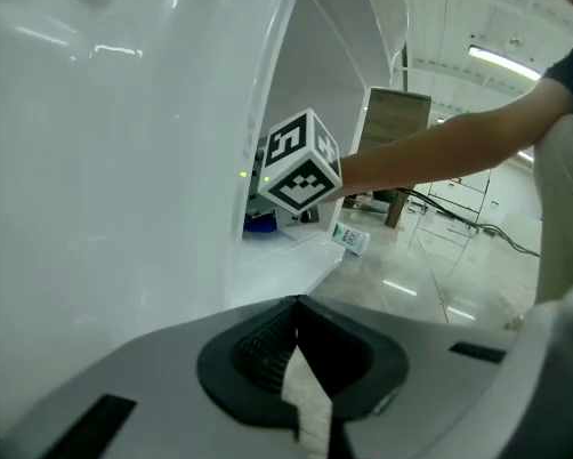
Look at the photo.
**What is the depth value of point x=277, y=255?
[A] 35.4 cm
[B] 23.3 cm
[C] 81.2 cm
[D] 53.6 cm**
B

**Tell me if point x=311, y=303 is nearer to the camera than 5 cm.
[A] No
[B] Yes**
A

**Of point x=328, y=227 and point x=261, y=299, is the latter farther from the camera?
[A] No
[B] Yes**
A

**Is point x=178, y=320 nearer the camera than point x=411, y=250 is?
[A] No
[B] Yes**
B

**Along the viewing direction, how far away is point x=201, y=321?
[A] 72.9 cm
[B] 33.9 cm
[C] 7.3 cm
[D] 15.8 cm**
C

